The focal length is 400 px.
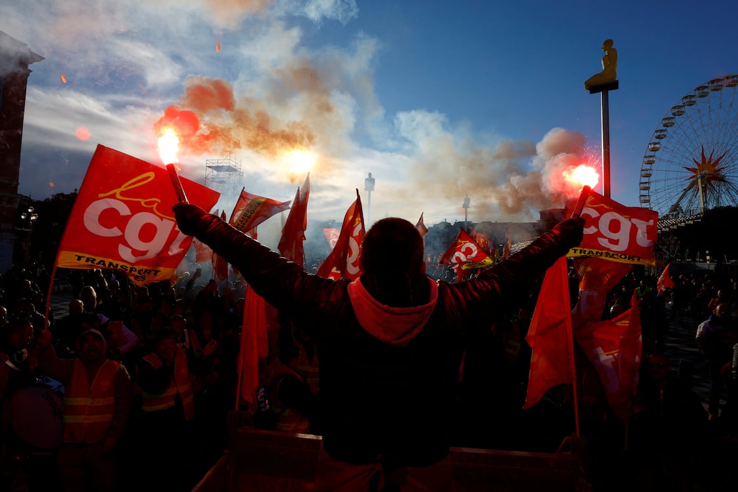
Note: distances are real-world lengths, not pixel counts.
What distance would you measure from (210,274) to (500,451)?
24.3 metres

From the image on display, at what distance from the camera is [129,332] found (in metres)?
5.80

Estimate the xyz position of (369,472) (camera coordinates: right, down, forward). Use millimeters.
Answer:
(1, 822, 1436)

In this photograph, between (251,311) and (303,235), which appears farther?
(303,235)

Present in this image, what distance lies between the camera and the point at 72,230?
3442 millimetres

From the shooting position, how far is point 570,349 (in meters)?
3.02

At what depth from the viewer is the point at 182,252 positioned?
13.6 feet

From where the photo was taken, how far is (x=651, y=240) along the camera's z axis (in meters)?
4.96

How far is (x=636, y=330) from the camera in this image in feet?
14.8

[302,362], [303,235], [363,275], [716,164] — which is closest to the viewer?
[363,275]

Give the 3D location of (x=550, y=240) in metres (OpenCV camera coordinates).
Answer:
(0.80, -0.02, 1.77)

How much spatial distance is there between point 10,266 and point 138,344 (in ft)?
72.7

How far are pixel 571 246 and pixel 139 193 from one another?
12.0 feet

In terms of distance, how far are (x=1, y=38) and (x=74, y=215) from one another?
27.1 metres

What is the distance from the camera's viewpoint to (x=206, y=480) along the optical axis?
7.82ft

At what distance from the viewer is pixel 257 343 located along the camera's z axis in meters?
3.94

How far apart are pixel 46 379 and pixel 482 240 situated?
14.8 metres

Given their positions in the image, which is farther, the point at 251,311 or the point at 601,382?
the point at 601,382

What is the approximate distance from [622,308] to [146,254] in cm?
728

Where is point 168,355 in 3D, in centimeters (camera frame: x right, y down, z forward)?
(-232, 127, 453)

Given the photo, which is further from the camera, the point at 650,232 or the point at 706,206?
the point at 706,206

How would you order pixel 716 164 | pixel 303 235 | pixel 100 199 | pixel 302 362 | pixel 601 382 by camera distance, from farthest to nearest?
1. pixel 716 164
2. pixel 303 235
3. pixel 302 362
4. pixel 601 382
5. pixel 100 199

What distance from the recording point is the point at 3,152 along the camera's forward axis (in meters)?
21.4
